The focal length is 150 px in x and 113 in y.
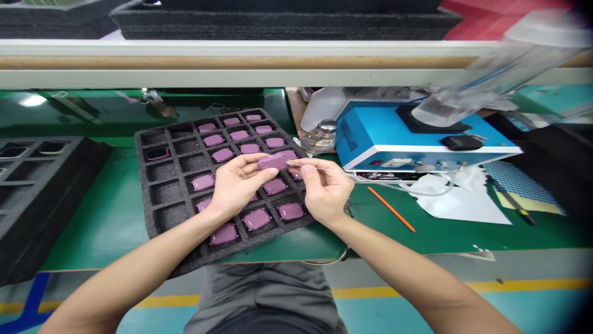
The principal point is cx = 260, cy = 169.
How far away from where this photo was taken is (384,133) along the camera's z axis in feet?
0.890

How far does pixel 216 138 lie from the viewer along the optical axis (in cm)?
39.1

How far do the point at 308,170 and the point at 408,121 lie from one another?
9.94 inches

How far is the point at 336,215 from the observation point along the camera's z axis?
219 mm

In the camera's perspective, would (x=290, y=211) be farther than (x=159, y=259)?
Yes

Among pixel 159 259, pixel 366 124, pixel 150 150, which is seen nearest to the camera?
pixel 159 259

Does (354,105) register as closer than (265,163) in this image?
No

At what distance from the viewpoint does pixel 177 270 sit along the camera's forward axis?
0.229 m

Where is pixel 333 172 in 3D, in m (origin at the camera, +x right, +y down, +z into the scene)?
(0.104, 0.006, 0.213)

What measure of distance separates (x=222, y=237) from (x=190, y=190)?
14.4 cm

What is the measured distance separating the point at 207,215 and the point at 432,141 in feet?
1.322

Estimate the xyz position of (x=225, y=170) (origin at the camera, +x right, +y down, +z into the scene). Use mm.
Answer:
(-52, 2, 221)

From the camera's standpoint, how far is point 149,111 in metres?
1.287

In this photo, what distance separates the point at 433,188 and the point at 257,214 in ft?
1.286

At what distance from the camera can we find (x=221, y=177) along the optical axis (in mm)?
219

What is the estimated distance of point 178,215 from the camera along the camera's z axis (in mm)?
291

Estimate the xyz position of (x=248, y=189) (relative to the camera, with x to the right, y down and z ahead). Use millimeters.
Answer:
(-17, 37, 209)

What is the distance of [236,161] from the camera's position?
230 mm

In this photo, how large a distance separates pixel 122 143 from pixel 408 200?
75.0cm

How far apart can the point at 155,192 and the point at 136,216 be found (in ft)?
0.250

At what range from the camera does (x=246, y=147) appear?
37.3 centimetres

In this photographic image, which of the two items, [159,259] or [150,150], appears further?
[150,150]

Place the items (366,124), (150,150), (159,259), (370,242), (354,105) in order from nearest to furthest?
(159,259)
(370,242)
(366,124)
(354,105)
(150,150)
